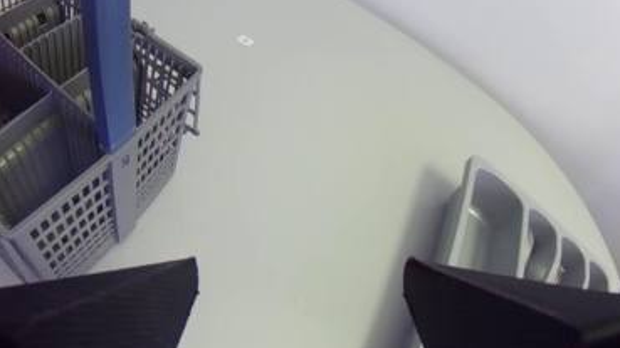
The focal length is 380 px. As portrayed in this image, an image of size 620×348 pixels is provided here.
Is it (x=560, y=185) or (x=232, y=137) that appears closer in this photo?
(x=232, y=137)

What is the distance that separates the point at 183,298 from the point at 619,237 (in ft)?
3.211

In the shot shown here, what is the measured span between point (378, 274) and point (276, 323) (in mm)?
106

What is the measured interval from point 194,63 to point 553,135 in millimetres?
675

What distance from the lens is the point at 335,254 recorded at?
1.061 ft

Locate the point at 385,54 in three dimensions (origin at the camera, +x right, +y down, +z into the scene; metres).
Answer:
(0.113, -0.178, 0.544)

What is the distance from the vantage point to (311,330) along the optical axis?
0.908 feet

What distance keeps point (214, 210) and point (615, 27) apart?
2.149ft

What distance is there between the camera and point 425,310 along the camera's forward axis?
9.3 cm

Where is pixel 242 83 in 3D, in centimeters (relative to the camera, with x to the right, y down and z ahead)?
(-7.2, -9.7, 39.7)

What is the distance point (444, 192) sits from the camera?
0.424 m

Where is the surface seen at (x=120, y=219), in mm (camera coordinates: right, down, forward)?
(-121, 29, 221)

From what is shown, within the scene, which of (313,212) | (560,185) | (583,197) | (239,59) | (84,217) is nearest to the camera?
(84,217)

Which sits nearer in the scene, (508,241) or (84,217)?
(84,217)

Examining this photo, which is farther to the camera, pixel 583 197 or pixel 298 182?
pixel 583 197

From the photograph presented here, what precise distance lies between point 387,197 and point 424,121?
155mm

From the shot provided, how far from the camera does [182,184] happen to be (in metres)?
0.304

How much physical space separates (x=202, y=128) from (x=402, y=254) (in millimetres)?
222

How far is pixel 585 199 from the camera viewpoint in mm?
674

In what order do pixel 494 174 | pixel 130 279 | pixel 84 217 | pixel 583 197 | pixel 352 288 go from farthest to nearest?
pixel 583 197, pixel 494 174, pixel 352 288, pixel 84 217, pixel 130 279

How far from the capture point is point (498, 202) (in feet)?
1.303

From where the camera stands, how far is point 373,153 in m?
0.413

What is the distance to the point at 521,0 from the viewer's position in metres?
0.503
